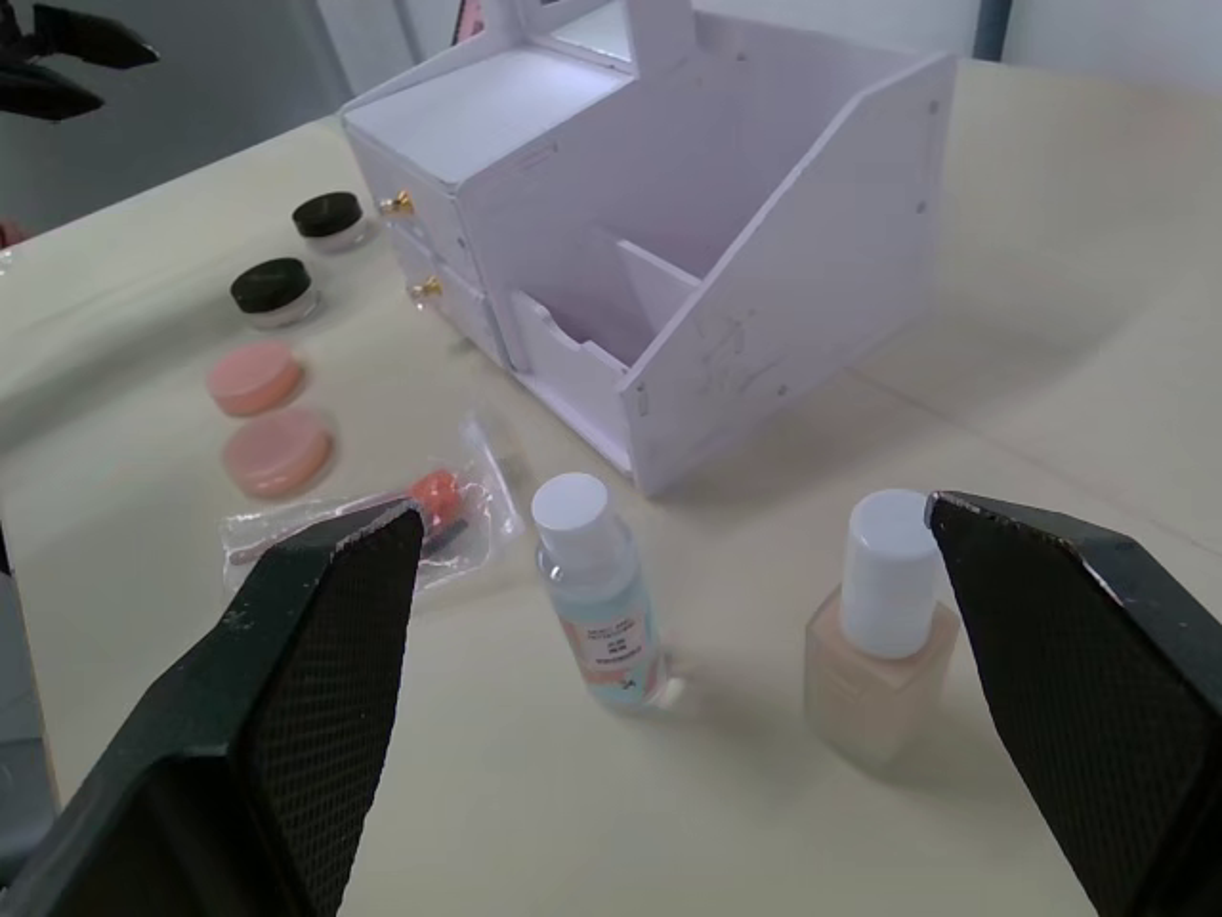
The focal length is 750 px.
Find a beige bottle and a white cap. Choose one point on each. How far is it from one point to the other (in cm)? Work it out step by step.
Beige bottle: at (881, 639), depth ≈ 19.4 cm
White cap: at (888, 600), depth ≈ 18.3 cm
Difference across the image ≈ 1.2 cm
Depth difference = 19.4 − 18.3 = 1.1 cm
Straight-line distance = √(difference across the image² + depth difference²) = √(1.2² + 1.1²) = 1.6 cm
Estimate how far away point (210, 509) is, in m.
0.395
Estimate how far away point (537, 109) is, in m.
0.367
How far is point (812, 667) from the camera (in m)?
0.227
